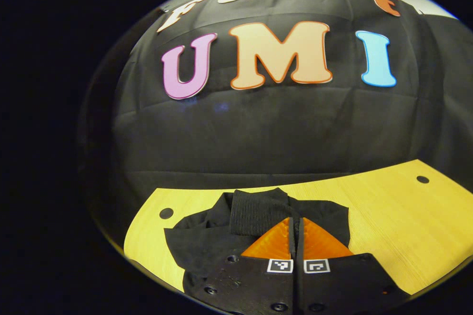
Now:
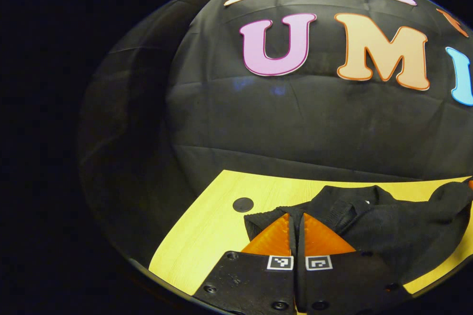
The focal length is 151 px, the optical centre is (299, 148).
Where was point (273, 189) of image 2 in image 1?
[189, 199]
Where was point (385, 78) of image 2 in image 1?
[278, 80]
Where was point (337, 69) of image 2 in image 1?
[231, 82]
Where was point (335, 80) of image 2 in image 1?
[234, 92]
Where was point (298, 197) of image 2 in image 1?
[207, 205]
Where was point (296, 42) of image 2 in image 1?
[199, 63]
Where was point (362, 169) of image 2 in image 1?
[278, 172]
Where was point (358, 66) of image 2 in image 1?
[250, 75]
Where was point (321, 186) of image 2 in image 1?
[228, 193]
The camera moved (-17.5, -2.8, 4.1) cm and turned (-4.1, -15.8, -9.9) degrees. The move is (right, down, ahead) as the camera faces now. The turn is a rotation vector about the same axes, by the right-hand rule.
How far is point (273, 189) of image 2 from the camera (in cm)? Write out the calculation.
Match in image 1: (189, 199)
Lens distortion: too large to triangulate
Estimated depth ≈ 37.5 cm
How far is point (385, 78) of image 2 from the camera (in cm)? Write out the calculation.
Match in image 1: (278, 80)
Lens distortion: too large to triangulate
Estimated depth ≈ 38.6 cm
